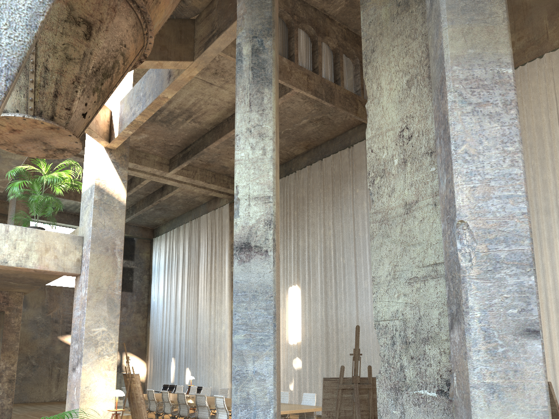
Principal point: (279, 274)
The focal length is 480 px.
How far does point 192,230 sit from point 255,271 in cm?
2032

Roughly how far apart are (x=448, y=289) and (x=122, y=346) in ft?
82.7

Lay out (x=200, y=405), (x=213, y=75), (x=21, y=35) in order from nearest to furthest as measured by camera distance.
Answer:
(x=21, y=35), (x=200, y=405), (x=213, y=75)

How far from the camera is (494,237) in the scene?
7.13 ft

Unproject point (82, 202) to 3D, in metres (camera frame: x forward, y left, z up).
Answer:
(9.17, 3.77, 1.38)

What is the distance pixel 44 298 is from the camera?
23.5 meters

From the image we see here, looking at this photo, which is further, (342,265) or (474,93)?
(342,265)

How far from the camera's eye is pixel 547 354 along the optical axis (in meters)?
10.3

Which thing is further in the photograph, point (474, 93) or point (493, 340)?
point (474, 93)

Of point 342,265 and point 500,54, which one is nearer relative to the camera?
point 500,54

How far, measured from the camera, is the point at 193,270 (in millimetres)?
22931

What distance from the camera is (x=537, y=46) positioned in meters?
11.4

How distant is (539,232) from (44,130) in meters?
10.2

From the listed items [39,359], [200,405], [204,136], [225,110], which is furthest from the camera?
[39,359]

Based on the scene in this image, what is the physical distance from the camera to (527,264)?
2.13 meters

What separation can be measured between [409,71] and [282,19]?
11.0 meters

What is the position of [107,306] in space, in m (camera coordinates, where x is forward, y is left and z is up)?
(8.54, 3.06, -0.58)

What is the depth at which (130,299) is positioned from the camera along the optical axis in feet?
86.1

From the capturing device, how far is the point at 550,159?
423 inches

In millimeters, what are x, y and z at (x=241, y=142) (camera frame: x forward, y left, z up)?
(3805, 301, 1045)

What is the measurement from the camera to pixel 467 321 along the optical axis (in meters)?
2.13

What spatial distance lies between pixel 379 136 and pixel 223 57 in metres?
9.83

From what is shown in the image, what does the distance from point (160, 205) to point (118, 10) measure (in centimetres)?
1974
